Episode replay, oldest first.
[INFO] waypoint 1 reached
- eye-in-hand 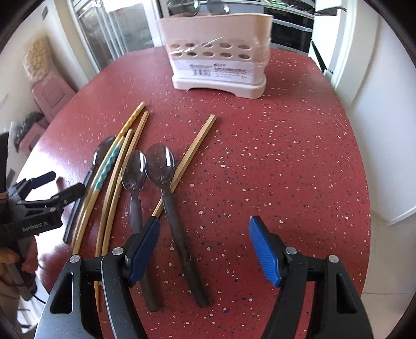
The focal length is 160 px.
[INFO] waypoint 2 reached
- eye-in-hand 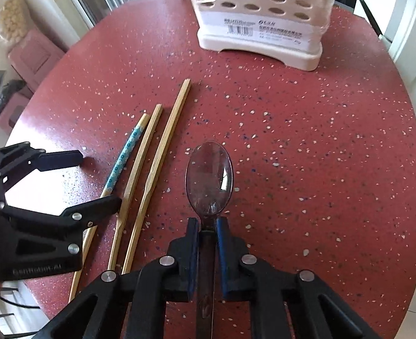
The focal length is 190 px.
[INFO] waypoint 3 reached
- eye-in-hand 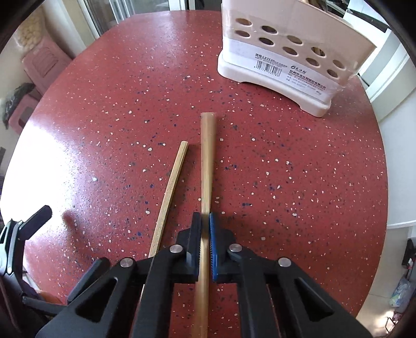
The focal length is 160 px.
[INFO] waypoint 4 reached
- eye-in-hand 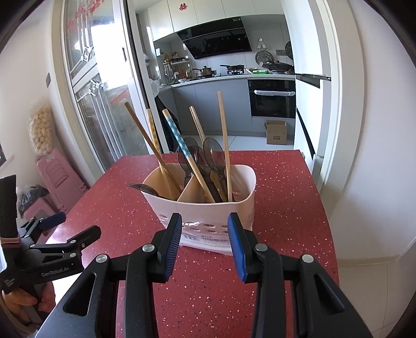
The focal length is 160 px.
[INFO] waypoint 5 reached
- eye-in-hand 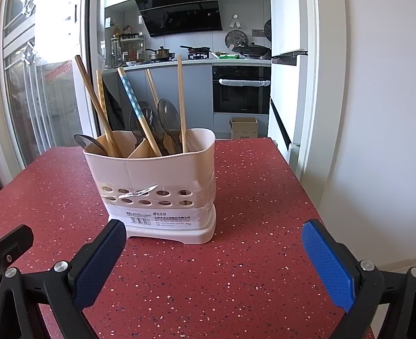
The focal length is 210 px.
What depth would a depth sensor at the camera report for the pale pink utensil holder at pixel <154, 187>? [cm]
22.1

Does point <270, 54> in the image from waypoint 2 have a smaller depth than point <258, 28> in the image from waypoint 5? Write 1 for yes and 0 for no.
1

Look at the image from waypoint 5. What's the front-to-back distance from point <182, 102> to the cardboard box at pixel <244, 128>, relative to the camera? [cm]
153.3

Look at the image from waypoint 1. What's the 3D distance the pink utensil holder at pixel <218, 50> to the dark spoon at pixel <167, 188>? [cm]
18.4

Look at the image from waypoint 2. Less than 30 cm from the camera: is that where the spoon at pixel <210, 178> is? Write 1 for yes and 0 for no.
1

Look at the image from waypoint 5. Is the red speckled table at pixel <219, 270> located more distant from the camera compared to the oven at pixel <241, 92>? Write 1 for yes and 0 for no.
0

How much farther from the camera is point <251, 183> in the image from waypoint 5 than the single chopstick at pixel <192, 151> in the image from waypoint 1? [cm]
21.9

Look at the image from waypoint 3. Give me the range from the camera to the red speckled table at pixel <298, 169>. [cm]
13.2

